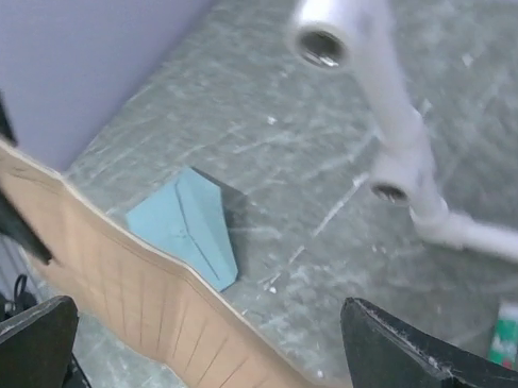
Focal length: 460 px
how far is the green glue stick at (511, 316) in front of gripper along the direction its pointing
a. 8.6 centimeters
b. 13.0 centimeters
b.

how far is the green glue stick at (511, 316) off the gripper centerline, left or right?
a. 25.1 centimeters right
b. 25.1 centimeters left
a.

